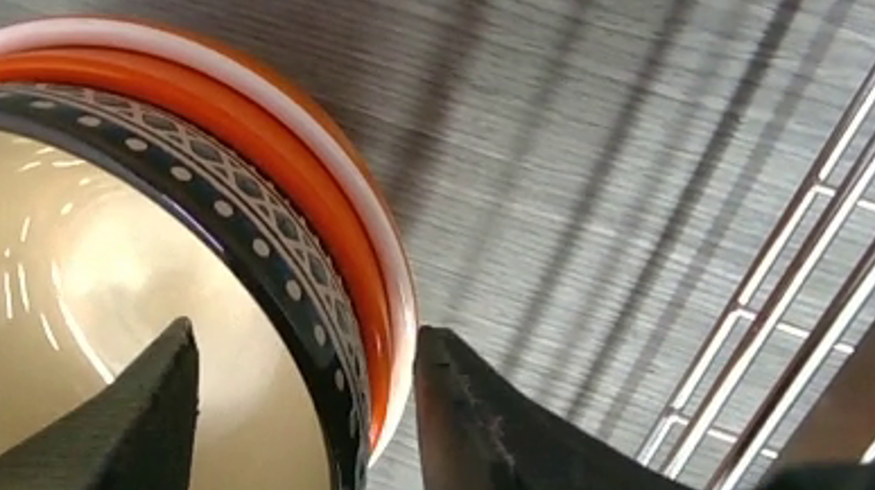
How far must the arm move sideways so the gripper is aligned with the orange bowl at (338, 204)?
Right by 0.004 m.
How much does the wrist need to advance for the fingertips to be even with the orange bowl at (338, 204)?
0.017 m.
